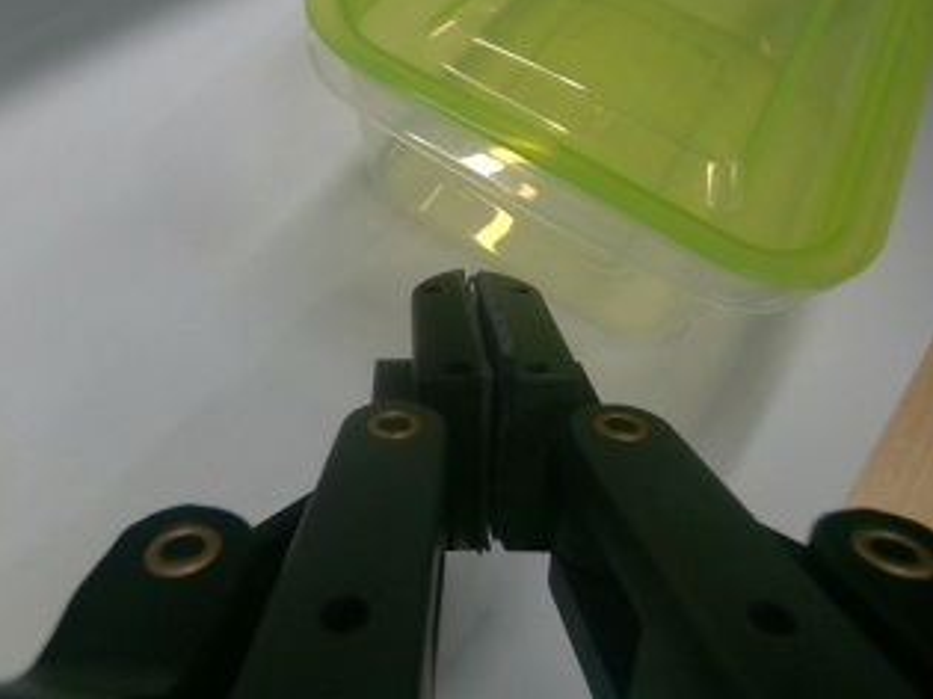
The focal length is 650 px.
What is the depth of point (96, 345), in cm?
13.4
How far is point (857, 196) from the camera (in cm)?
11.4
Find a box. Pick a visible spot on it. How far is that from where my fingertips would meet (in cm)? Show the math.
Where the fingertips would meet: at (484, 355), depth ≈ 11.2 cm
Box: at (641, 137), depth ≈ 18.4 cm
Forward = object depth - fingertip depth = 18.4 - 11.2 = 7.2 cm
Right of the fingertips ≈ 5.2 cm
Down from the fingertips ≈ -6.1 cm
Distance = sqrt(forward^2 + right^2 + down^2) = sqrt(7.2^2 + 5.2^2 + (-6.1)^2) = 10.8 cm
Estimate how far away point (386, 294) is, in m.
0.15
